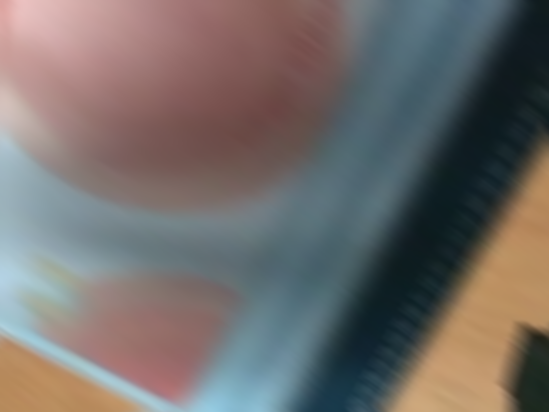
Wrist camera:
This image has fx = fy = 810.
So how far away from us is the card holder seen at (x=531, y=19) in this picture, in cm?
9.1
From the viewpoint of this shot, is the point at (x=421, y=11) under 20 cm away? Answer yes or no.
Yes
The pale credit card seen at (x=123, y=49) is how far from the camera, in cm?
9.8
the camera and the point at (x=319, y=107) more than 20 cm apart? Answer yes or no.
No
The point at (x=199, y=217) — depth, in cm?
10.8
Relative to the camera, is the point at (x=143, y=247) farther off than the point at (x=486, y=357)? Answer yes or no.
No
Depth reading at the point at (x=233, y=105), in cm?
9.8
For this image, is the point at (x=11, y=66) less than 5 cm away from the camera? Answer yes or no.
No
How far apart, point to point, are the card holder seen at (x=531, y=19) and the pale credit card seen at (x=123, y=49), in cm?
4.8
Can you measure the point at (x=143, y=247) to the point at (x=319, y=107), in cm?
3.4
